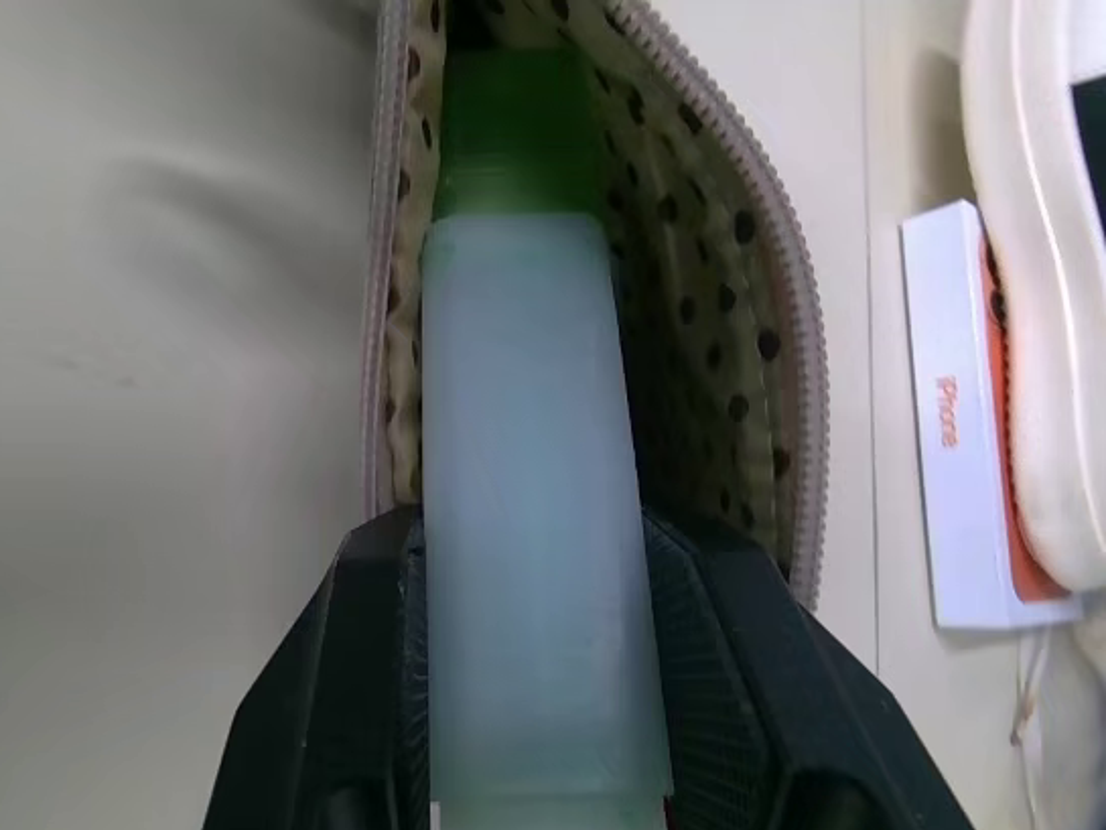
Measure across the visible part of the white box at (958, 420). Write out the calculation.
True span ≈ 17.1 cm
Edges: (908, 222), (1012, 628)
Span in pixels = √((1012 - 908)² + (628 - 222)²) = 419 px
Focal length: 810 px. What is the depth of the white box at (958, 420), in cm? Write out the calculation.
Distance = focal length × true span / span in pixels = 810 × 17.1 / 419 = 33.1 cm
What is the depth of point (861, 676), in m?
0.063
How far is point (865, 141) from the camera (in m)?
0.332
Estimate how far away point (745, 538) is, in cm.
7.9
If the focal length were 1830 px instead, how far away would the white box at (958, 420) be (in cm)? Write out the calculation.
Distance = focal length × true span / span in pixels = 1830 × 17.1 / 419 = 74.7 cm
